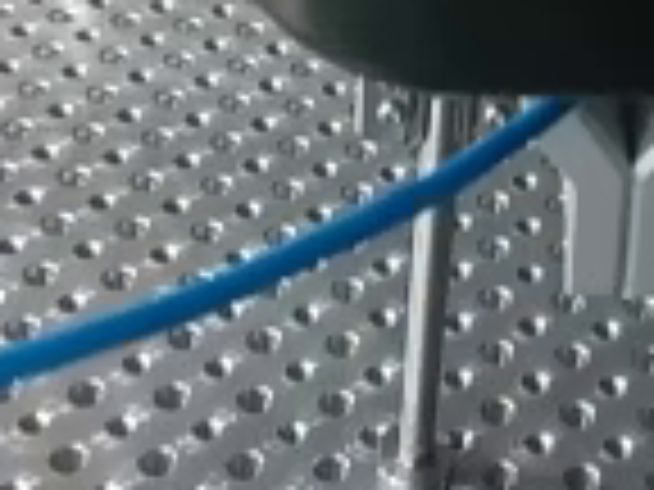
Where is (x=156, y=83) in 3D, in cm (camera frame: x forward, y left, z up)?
(43.9, 5.2, 5.0)

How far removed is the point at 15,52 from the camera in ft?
1.476

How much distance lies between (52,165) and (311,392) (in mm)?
114

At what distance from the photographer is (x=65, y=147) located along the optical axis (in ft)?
1.365

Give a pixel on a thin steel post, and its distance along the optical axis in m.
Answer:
[424, 297], 0.285 m

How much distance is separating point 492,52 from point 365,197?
1.041 ft

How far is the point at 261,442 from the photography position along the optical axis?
0.336 meters

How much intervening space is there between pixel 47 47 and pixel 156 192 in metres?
0.082

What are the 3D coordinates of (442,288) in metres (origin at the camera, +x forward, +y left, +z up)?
(0.283, -0.024, -0.009)

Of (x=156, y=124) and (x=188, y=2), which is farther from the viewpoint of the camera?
(x=188, y=2)

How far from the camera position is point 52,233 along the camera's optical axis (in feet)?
1.276

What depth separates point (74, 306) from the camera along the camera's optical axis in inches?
14.65

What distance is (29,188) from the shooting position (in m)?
0.403

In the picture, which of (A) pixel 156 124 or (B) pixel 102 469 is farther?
(A) pixel 156 124

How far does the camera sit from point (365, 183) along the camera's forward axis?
0.406 metres

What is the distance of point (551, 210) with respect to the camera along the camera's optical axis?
0.399 meters

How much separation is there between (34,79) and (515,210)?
155mm
